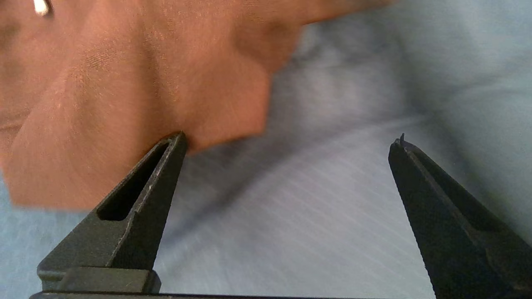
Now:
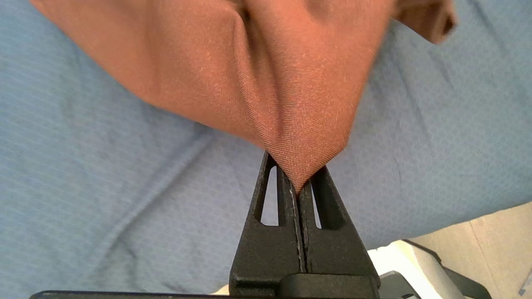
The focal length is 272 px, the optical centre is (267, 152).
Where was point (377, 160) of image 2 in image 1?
out of view
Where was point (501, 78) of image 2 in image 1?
out of view
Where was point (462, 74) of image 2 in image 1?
out of view
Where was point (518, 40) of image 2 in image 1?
out of view
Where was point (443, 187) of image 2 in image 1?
out of view
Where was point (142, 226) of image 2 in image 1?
out of view
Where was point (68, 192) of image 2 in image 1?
out of view
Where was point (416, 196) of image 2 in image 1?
out of view
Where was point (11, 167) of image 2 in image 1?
out of view
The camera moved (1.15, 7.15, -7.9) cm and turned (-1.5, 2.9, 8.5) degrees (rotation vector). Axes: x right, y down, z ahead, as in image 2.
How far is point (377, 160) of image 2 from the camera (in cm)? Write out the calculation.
In image 1: out of view, so can't triangulate
Estimated depth ≈ 24.9 cm
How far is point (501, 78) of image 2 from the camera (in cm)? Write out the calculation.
In image 1: out of view, so can't triangulate
Estimated depth ≈ 26.3 cm
